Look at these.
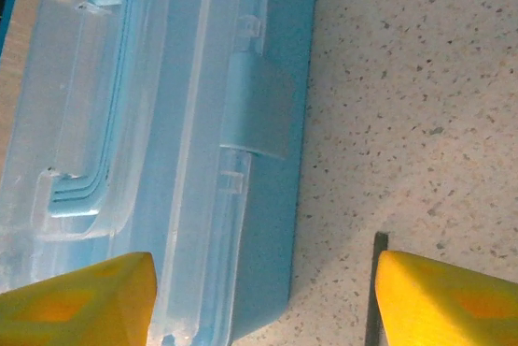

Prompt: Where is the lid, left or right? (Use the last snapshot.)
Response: left

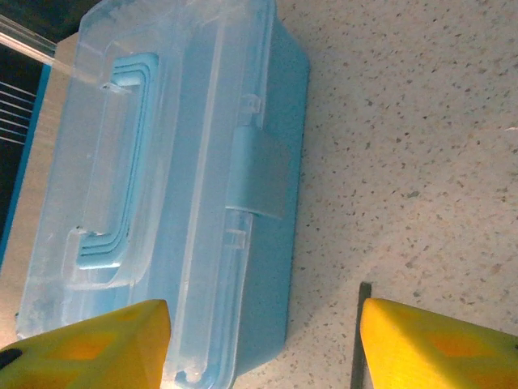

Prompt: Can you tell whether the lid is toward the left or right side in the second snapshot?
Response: left

